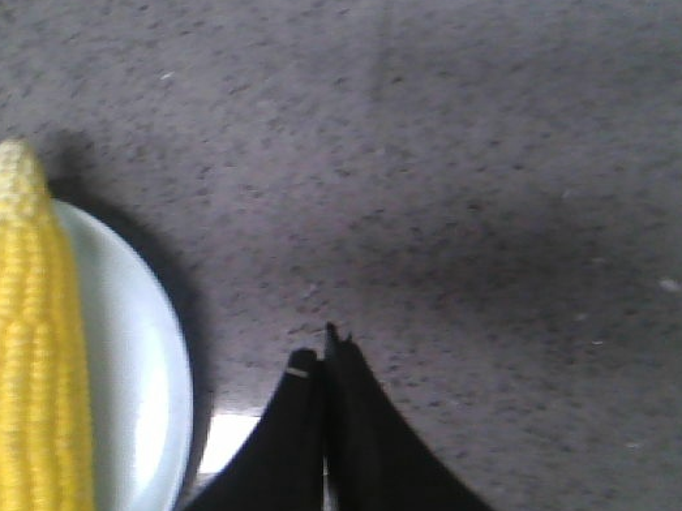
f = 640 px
the point at (221, 197) camera range: 28 centimeters
camera range to the point at (108, 131): 28 centimeters
Euclidean distance the point at (515, 386) to the point at (137, 357): 16 centimeters
